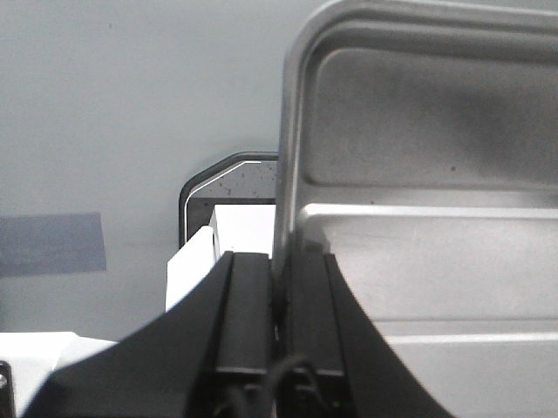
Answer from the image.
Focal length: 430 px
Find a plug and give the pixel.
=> This image doesn't seem to have a plug in it.
Report the depth value at the point at (x=244, y=80). Roughly is fine. Reply in plain English.
=> The point at (x=244, y=80) sits 96 centimetres from the camera.
The point at (x=328, y=320) or the tray at (x=418, y=262), farther from camera? Reply in plain English.
=> Ranking the point at (x=328, y=320) and the tray at (x=418, y=262) by depth, the farther comes out as the tray at (x=418, y=262).
